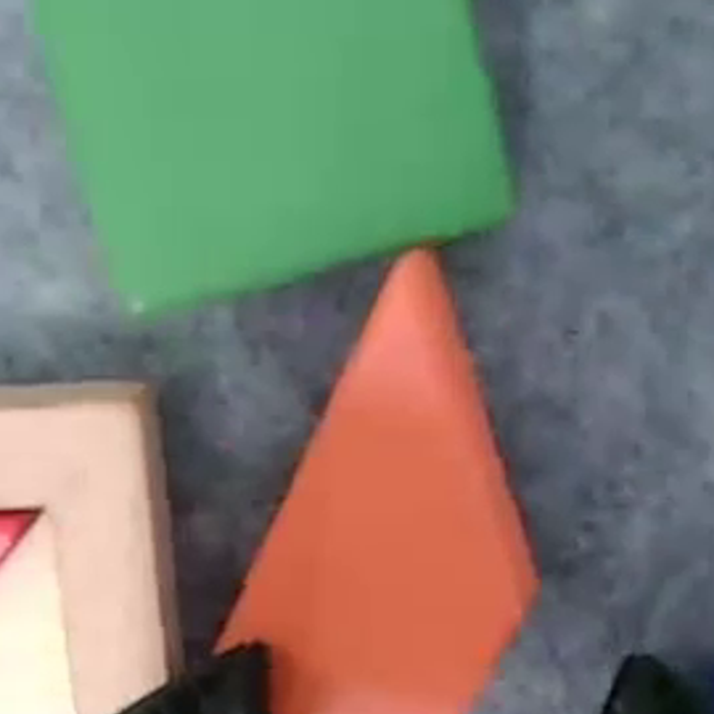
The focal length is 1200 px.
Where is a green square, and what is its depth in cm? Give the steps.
Position in the image: (268, 75)
Endpoints: (63, 107), (470, 13)
Apparent span = √((470 − 63)² + (107 − 13)²) = 418 px
Physical span ≈ 3.4 cm
Distance from the camera = focal length × physical span / apparent span = 1200 × 3.4 / 418 = 9.8 cm
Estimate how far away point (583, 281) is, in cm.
11.1
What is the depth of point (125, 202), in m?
0.102
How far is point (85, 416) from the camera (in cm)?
10.7
